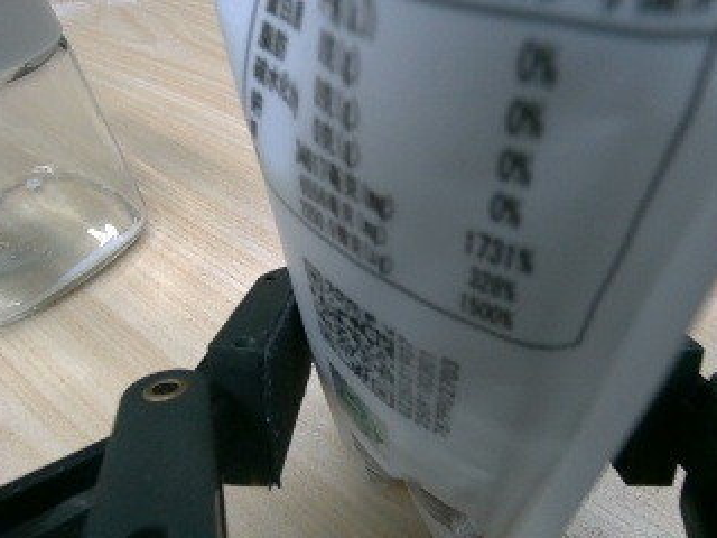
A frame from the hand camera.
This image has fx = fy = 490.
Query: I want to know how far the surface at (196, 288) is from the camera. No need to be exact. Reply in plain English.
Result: Looks like 163 mm.
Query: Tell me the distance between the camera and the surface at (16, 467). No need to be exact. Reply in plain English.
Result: Maybe 124 mm.
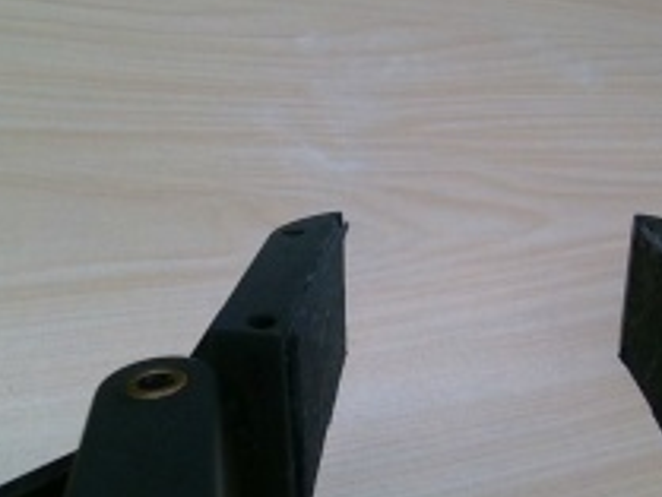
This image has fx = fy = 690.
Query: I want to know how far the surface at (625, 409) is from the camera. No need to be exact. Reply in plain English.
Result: Looks like 219 mm.
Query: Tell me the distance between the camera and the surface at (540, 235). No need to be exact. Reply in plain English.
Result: Maybe 267 mm.
